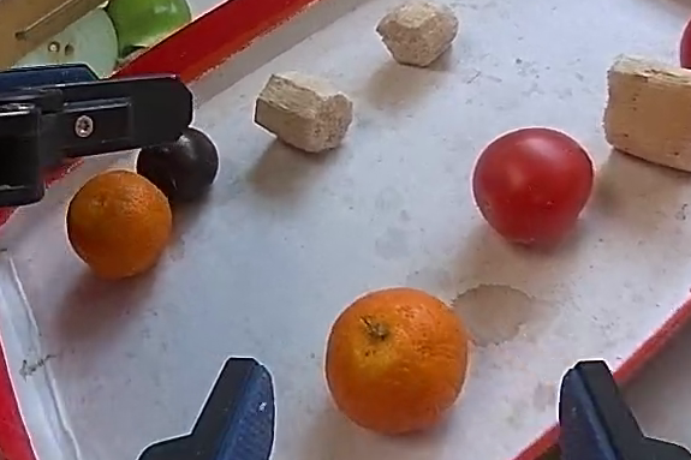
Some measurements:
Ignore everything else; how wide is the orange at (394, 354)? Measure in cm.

Maybe 3.4 centimeters.

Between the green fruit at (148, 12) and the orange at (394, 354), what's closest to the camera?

Going with the orange.

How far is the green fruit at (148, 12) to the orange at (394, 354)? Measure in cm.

Roughly 23.5 centimeters in a straight line.

